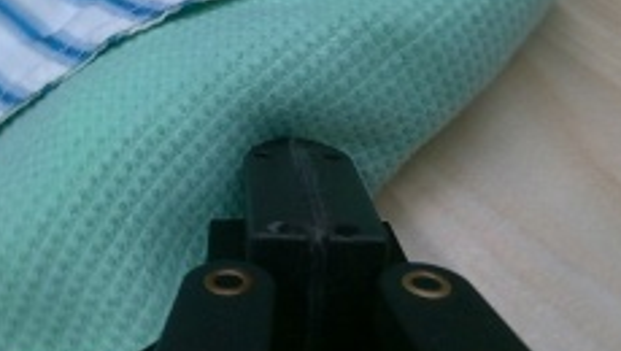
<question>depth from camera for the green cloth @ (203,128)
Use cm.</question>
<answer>8.5 cm</answer>
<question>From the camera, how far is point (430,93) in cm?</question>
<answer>10.7 cm</answer>
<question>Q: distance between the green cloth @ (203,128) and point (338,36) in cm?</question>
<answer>2.9 cm</answer>
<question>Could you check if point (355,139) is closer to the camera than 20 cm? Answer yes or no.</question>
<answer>yes</answer>
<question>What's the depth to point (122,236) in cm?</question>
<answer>8.0 cm</answer>
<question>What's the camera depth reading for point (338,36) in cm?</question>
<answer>9.7 cm</answer>
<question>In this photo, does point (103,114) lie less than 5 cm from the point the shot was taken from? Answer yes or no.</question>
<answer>no</answer>
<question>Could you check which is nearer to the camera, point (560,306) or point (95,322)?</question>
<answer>point (95,322)</answer>
